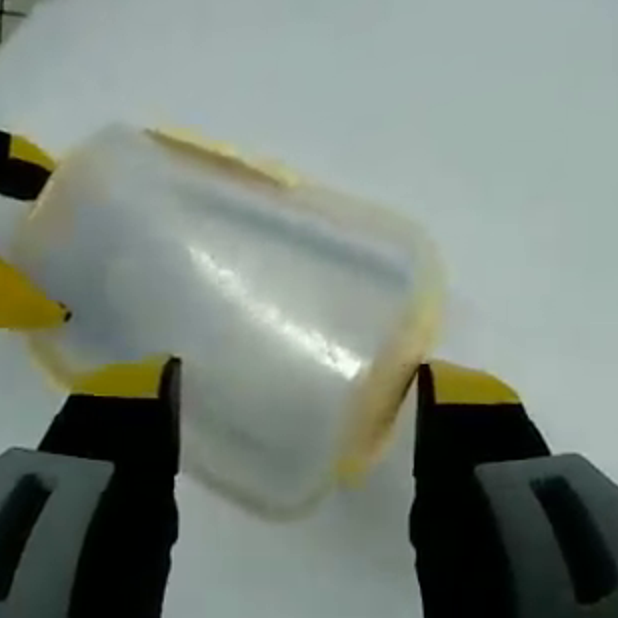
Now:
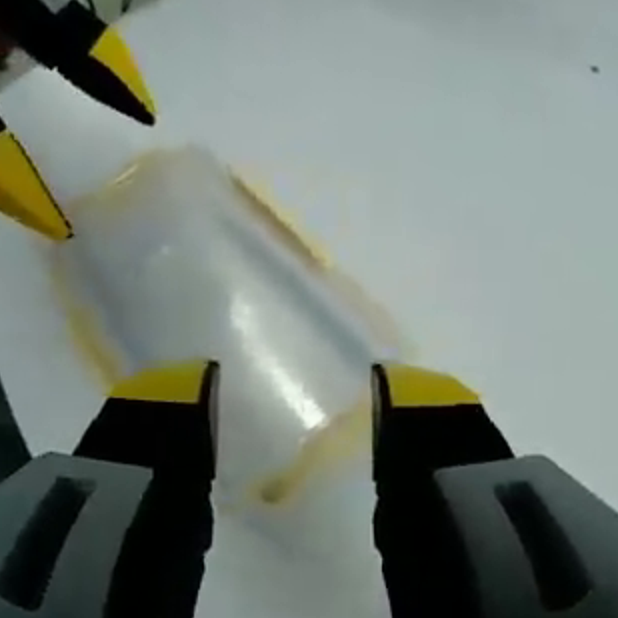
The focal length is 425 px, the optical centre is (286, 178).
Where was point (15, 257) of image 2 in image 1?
out of view
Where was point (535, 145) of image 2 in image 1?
[382, 29]
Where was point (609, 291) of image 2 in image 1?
[519, 160]
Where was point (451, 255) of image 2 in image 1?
[308, 189]
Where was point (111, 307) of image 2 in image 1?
[23, 365]
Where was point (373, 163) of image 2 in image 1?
[206, 123]
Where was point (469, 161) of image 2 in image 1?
[307, 77]
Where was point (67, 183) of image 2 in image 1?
out of view
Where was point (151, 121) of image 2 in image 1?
moved
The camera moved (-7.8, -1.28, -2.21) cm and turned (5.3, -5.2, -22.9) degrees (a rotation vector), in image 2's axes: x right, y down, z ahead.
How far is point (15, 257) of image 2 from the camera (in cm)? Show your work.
In image 1: out of view, so can't triangulate
Depth ≈ 28.4 cm
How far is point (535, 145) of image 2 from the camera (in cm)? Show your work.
In image 1: (382, 29)
Lens distortion: too large to triangulate
Depth ≈ 29.8 cm
